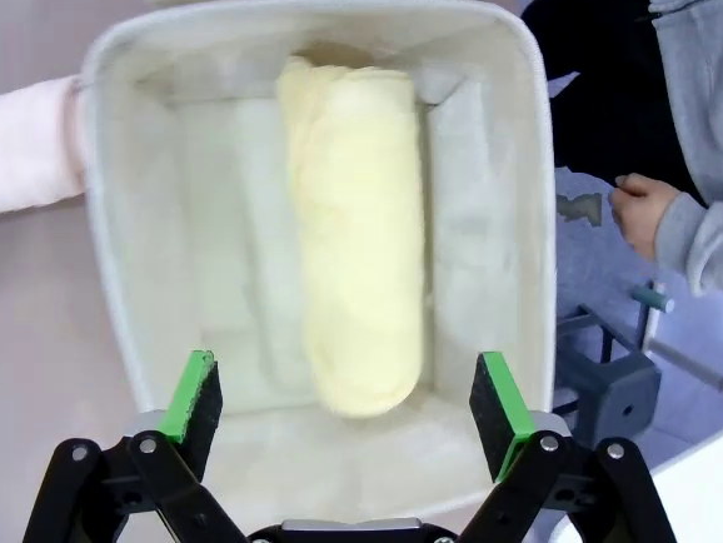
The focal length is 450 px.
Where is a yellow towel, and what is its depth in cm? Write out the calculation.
Pixel: (355, 244)
Edges: (299, 240), (424, 227)
Size in pixels = sqrt((424 - 299)**2 + (240 - 227)**2) = 126 px
True size ~ 7.1 cm
Depth = focal length * true size / size in pixels = 450 * 7.1 / 126 = 25.4 cm
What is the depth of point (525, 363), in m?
0.250
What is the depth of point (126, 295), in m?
0.186
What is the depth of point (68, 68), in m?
0.255
